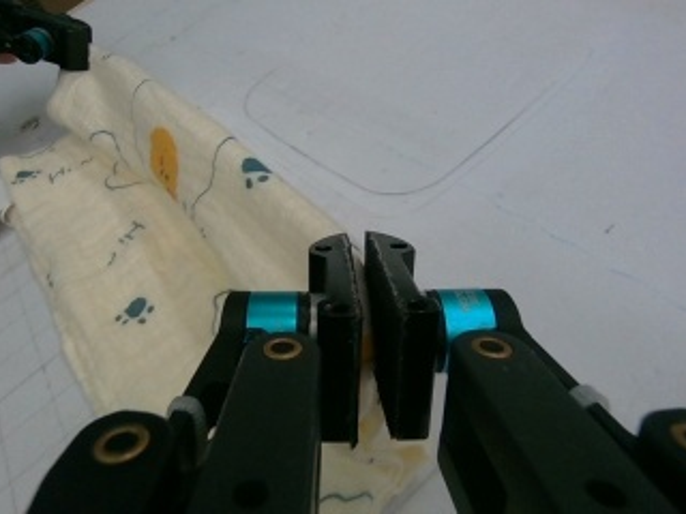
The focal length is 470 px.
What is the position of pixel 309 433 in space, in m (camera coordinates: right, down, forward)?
(-0.004, 0.020, 0.053)

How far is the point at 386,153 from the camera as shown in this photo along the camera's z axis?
21.0 cm

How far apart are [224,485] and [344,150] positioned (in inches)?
7.36

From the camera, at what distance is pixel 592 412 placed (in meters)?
0.06

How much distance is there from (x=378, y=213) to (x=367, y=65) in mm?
108

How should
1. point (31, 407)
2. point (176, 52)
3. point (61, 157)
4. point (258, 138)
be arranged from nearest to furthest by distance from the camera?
point (31, 407), point (258, 138), point (61, 157), point (176, 52)

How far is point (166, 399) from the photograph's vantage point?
16.0 cm

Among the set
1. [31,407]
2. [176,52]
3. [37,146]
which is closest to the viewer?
[31,407]

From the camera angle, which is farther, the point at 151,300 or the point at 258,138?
the point at 258,138

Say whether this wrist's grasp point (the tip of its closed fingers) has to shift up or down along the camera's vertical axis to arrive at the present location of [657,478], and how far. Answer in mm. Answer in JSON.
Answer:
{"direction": "down", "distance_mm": 19}

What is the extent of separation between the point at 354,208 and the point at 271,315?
0.388 feet

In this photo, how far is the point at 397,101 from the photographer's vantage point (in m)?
0.23

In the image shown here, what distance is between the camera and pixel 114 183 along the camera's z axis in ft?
0.80

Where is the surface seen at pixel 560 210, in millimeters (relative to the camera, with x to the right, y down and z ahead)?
(76, -16, 169)

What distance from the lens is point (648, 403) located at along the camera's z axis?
12.8cm

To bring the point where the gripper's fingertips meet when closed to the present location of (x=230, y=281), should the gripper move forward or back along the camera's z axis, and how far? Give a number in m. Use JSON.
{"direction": "forward", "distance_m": 0.071}

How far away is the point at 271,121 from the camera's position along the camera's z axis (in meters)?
0.25

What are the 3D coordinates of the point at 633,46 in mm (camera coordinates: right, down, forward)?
(124, -91, 208)

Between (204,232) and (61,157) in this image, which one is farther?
(61,157)

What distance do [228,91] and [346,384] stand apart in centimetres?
24.5

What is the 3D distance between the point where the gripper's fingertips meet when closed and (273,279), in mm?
50

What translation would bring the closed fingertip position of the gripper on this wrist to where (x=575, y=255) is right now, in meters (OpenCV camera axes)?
(0.075, -0.007, 0.045)

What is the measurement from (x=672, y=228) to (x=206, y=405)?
154 mm

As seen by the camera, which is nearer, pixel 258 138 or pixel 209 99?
pixel 258 138

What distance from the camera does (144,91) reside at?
21.4 cm

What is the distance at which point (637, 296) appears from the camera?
0.14 metres
